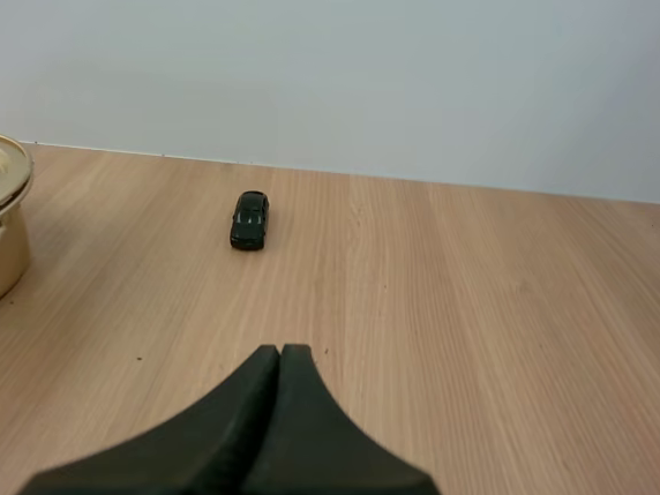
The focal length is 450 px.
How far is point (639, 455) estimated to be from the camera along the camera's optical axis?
242 millimetres

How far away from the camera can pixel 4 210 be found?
26.1 centimetres

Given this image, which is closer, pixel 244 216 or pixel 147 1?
pixel 244 216

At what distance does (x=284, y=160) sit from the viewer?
480mm

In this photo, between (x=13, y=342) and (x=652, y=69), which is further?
(x=652, y=69)

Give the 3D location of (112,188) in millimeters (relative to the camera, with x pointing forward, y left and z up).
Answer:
(421, 205, 56)

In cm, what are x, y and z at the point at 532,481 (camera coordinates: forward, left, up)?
(22.5, -10.3, -11.9)

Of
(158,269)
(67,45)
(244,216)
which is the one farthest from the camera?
(67,45)

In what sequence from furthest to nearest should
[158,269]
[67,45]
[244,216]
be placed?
[67,45] → [244,216] → [158,269]

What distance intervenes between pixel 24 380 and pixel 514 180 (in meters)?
0.462

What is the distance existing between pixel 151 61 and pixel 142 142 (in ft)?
0.289

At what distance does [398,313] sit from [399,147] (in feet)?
0.698

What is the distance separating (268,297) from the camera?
320mm

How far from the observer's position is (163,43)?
414mm

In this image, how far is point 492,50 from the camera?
406 mm

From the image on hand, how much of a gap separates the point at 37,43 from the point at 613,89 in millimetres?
550

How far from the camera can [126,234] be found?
365mm

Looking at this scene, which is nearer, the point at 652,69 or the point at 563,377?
the point at 563,377

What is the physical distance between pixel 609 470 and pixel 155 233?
0.347 metres

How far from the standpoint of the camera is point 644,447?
24.6 cm

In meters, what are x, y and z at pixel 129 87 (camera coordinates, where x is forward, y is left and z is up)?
(0.440, 0.198, 0.159)

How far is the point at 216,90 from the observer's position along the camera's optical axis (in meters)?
0.438

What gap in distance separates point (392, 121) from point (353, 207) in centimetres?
9.9
